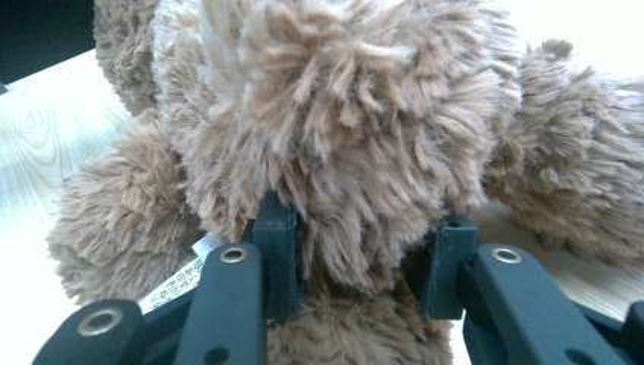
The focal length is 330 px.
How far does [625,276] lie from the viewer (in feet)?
0.418

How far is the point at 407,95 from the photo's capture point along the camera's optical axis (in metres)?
0.066

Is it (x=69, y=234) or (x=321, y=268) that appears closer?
(x=321, y=268)

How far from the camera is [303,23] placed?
0.217ft

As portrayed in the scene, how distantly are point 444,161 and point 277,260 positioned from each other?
4.1 cm

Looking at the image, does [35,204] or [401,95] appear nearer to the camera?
[401,95]

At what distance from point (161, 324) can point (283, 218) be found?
0.030 m

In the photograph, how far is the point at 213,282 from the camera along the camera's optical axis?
60 millimetres

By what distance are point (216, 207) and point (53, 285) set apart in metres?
0.148

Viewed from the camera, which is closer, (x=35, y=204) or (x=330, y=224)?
(x=330, y=224)

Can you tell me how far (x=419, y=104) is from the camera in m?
0.066

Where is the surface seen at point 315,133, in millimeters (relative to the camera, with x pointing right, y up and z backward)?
(-1, 10, -68)

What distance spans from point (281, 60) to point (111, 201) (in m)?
0.078

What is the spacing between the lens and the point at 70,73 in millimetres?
395

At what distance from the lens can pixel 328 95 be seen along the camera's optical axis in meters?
0.067

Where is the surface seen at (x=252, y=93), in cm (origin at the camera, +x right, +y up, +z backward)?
(-1.5, 1.9, -7.2)

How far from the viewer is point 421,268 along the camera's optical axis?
7.7 centimetres
